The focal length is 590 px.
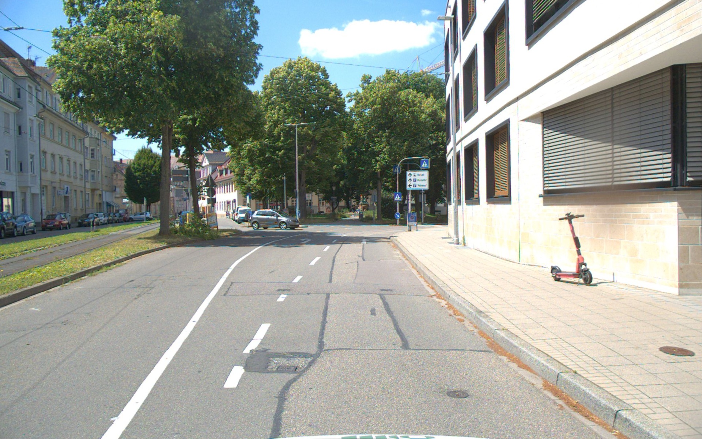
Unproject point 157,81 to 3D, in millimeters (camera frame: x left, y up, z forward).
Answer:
(9249, 5939, 27330)

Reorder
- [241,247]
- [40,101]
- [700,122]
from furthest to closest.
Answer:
[40,101] → [241,247] → [700,122]

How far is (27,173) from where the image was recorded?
54.7 meters

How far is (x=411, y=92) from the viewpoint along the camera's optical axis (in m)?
62.6

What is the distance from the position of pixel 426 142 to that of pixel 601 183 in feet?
183

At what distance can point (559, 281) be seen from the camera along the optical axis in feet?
35.7

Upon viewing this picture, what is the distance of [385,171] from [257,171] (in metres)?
16.3

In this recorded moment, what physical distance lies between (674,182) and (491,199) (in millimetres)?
8977

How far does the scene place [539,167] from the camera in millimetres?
13646

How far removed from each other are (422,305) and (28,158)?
55.4m

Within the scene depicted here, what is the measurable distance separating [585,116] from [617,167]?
150 cm

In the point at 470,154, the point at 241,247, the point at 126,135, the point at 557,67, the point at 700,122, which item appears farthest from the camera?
the point at 126,135

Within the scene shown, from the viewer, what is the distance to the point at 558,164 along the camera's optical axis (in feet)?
42.1

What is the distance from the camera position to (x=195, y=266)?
1681cm

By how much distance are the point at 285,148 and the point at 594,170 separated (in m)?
52.8

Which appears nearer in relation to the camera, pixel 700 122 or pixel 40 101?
pixel 700 122

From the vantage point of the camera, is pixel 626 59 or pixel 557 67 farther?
pixel 557 67

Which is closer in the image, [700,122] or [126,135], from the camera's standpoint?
[700,122]

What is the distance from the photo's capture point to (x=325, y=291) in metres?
11.4

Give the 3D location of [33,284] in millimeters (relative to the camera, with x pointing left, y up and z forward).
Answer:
(6604, -1323, 12053)

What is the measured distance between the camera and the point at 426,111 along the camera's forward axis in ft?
210

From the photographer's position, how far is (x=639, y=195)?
32.6ft

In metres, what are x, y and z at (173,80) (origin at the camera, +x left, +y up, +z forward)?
(8.78, 6.17, 28.32)
